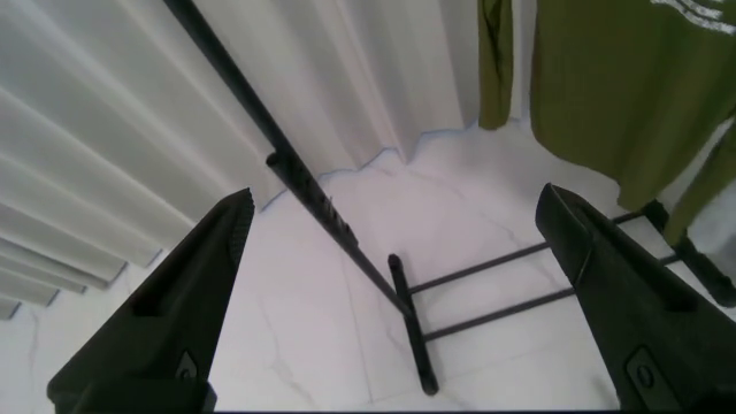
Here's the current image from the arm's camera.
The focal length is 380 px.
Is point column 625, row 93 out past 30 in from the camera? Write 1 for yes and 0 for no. 0
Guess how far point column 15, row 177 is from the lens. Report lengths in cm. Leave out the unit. 105.8
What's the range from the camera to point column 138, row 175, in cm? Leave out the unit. 115.4
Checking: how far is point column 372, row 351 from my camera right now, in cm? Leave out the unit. 108.4
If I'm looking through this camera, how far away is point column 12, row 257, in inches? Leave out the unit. 50.1
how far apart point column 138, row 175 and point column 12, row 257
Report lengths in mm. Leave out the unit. 596
